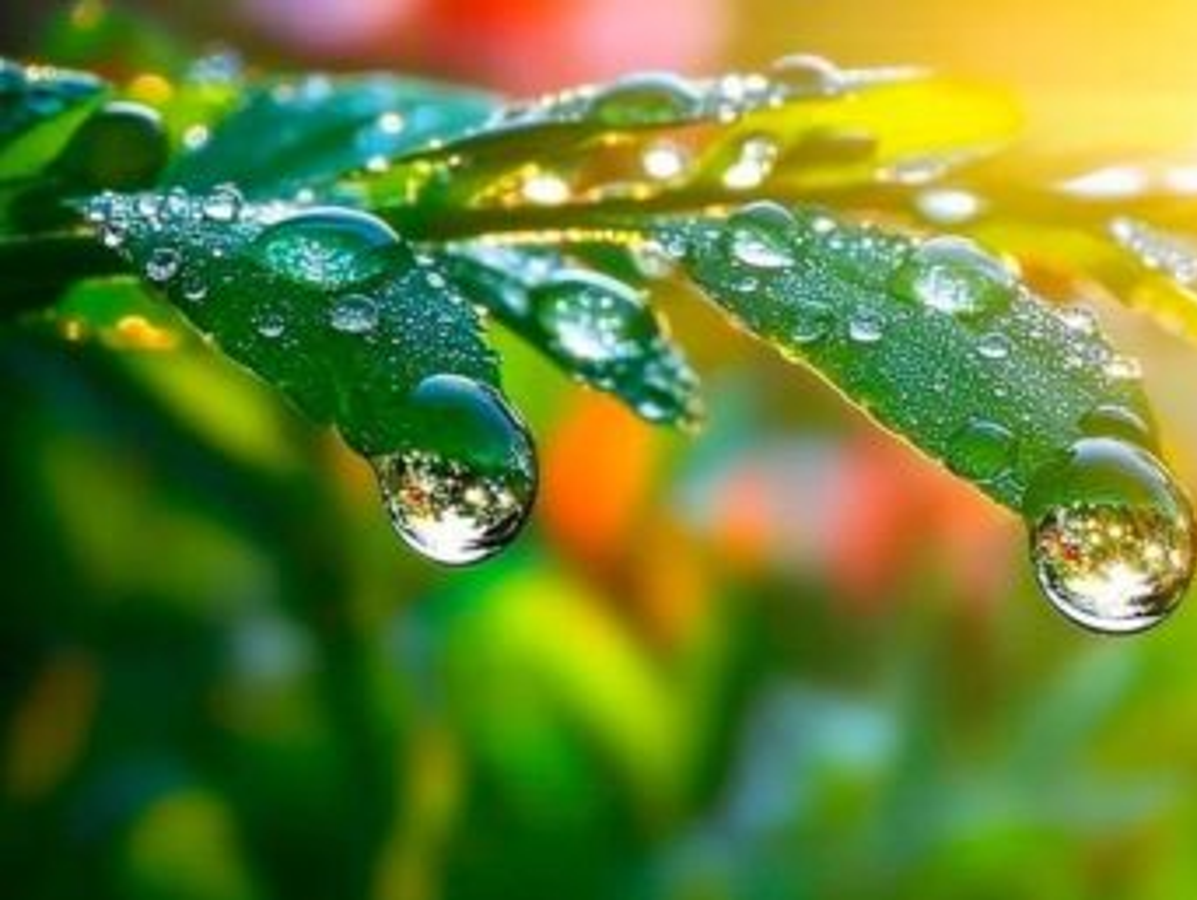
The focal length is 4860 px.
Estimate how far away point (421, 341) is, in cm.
11.4
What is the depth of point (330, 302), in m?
0.114
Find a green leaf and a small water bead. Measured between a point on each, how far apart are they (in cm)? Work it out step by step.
Green leaf: at (705, 141), depth ≈ 13.6 cm
Small water bead: at (1111, 537), depth ≈ 11.4 cm
Gap in the image plane ≈ 1.5 cm
Depth gap = 13.6 - 11.4 = 2.2 cm
Straight-line distance = √(gap in the image plane² + depth gap²) = √(1.5² + 2.2²) = 2.7 cm
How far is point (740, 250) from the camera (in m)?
0.119
